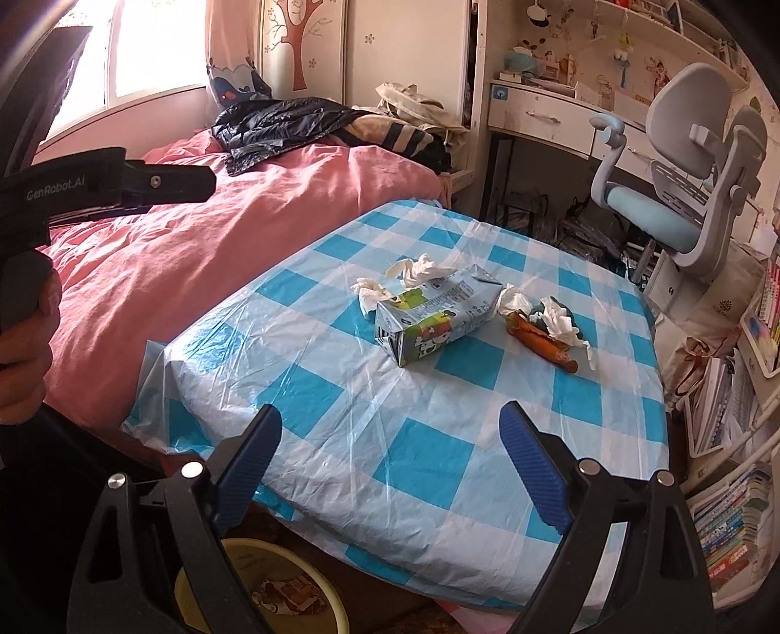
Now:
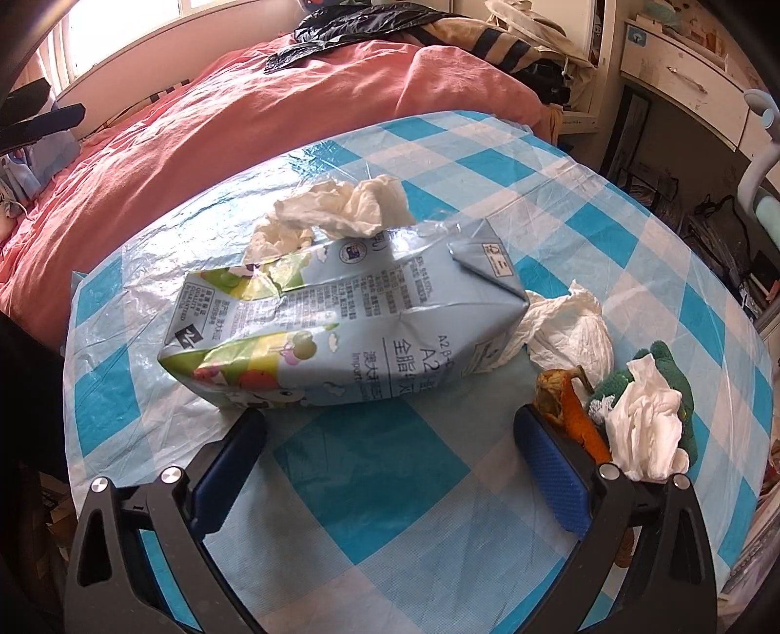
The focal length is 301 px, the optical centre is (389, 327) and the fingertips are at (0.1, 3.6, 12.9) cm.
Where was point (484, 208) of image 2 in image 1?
[449, 262]
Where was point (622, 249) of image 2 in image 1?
[519, 263]
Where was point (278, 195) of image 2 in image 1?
[336, 271]
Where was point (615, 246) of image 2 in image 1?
[515, 263]
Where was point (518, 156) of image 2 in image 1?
[448, 228]
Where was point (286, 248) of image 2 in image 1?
[382, 295]
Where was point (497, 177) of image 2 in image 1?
[445, 244]
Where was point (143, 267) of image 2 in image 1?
[259, 322]
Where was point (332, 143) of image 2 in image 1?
[340, 236]
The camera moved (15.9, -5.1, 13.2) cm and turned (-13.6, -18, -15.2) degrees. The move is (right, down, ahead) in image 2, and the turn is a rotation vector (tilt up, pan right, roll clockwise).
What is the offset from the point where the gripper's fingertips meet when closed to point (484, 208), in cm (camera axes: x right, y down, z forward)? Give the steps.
In image 1: (449, 262)
Lens distortion: small
Corrected for the turn = (449, 262) rotated by (13.6, 18, 15.2) degrees = (598, 204)
Disparity in x = 598 − 484 = 114 px
Pixels from centre = 598 − 389 = 209 px
Depth = (focal length × move right − pixels from centre × move ahead) / disparity = (301 × 15.9 − 209 × 13.2) / 114 = (4785.9 − 2758.8) / 114 = 2027.1 / 114 = 17.8 cm
Right of the camera ≈ 6.2 cm
Down from the camera ≈ -7.7 cm
From the fingertips = (right, down, depth) − fingertips = (6.2, -7.7, 17.8) − (0.1, 3.6, 12.9) = (6.1, -11.3, 4.9) cm
Between the fingers? no
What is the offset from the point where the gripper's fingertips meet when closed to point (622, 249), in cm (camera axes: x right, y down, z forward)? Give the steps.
In image 1: (519, 263)
Lens distortion: too large to triangulate
Estimated depth ≈ 16.5 cm
Right of the camera ≈ 17.0 cm
Down from the camera ≈ -5.7 cm
From the fingertips = (right, down, depth) − fingertips = (17.0, -5.7, 16.5) − (0.1, 3.6, 12.9) = (16.9, -9.3, 3.6) cm
Between the fingers? no
